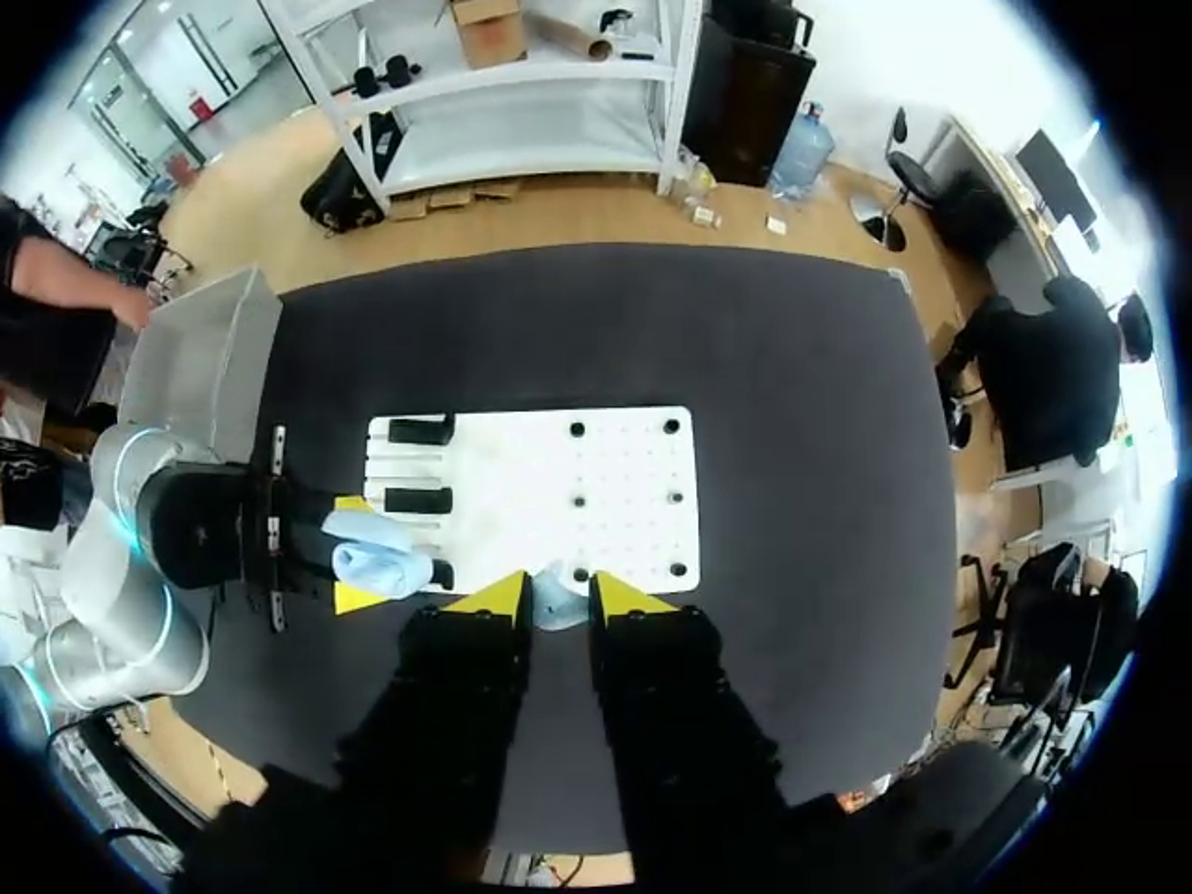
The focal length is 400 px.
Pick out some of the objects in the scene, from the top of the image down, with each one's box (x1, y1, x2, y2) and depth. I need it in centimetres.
1. white metal shelf: [382, 86, 661, 196]; 121.6 cm
2. large water bottle: [767, 102, 834, 199]; 98.4 cm
3. black backpack: [300, 114, 402, 233]; 118.5 cm
4. cardboard box: [473, 179, 522, 201]; 127.5 cm
5. cardboard box: [428, 184, 473, 210]; 128.2 cm
6. cardboard box: [389, 194, 428, 222]; 129.3 cm
7. white perforated board: [363, 406, 700, 594]; 32.3 cm

